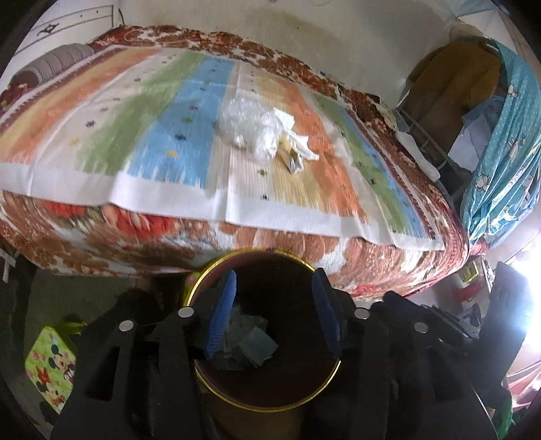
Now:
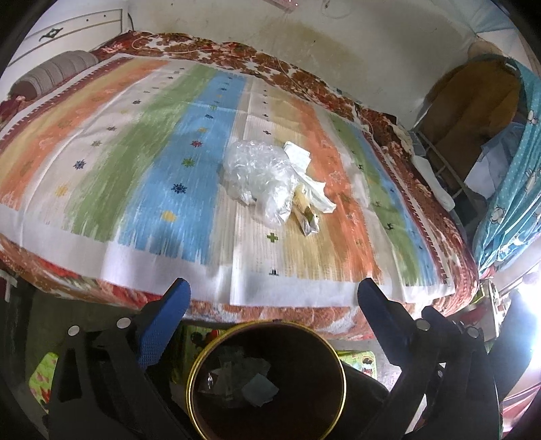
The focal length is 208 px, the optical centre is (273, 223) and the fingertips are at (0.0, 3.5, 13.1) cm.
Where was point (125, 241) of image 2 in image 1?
[133, 171]
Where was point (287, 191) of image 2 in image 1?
[273, 133]
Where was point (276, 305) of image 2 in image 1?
[268, 226]
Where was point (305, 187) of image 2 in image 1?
[290, 137]
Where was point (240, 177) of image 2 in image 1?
[233, 123]
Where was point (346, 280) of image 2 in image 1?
[332, 212]
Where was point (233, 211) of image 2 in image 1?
[227, 153]
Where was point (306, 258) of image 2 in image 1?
[293, 189]
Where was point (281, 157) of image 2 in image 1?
[268, 111]
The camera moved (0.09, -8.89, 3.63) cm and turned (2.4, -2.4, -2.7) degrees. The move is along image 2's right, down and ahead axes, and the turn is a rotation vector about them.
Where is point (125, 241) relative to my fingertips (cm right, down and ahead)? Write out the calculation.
In image 1: (133, 171)
Lens distortion: too large to triangulate
Depth ~ 20.2 cm
Right of the camera ~ -17.8 cm
Down from the camera ~ 2.1 cm
Offset = (right, down, depth) - fingertips = (-17.8, 2.1, 20.2) - (0.0, 3.5, 13.1) = (-17.8, -1.4, 7.1) cm
If I closed now, would that point be between the fingertips? no
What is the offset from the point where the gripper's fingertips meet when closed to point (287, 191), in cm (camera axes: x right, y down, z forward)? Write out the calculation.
In image 1: (273, 133)
Lens distortion: too large to triangulate
Depth ~ 29.5 cm
Right of the camera = (x - centre x) * depth / focal length = (287 - 273) * 29.5 / 208 = 2.0 cm
Down from the camera = (y - centre y) * depth / focal length = (191 - 223) * 29.5 / 208 = -4.5 cm
Offset = (right, down, depth) - fingertips = (2.0, -4.5, 29.5) - (0.0, 3.5, 13.1) = (2.0, -8.0, 16.4) cm
If I closed now, would that point be between the fingertips? no
